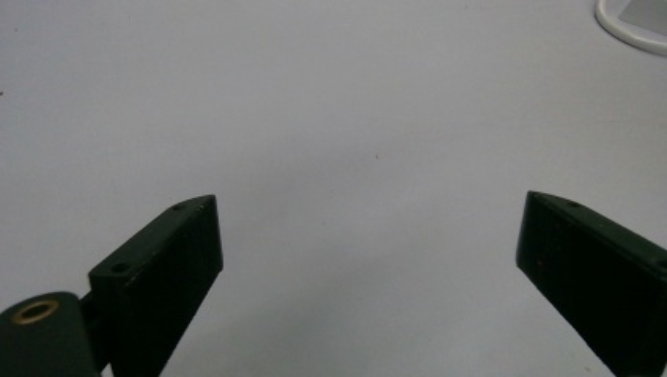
What's the camera's distance to pixel (84, 245), in cm?
Answer:
Maybe 15.1 centimeters.
Is pixel (121, 239) or is pixel (19, 142) the farther one from the camera?
Answer:
pixel (19, 142)
So is pixel (183, 294) further from the camera than 4.2 centimeters, would you say? True or false?
Answer:
true
For this image, determine the depth of pixel (203, 99). In cm, please.
Answer:
Roughly 21.4 centimeters from the viewpoint.
